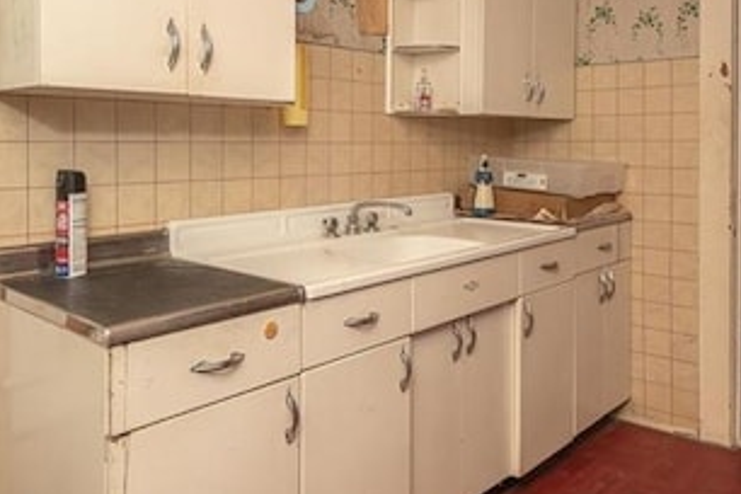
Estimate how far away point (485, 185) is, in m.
2.91
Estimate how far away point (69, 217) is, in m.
1.66
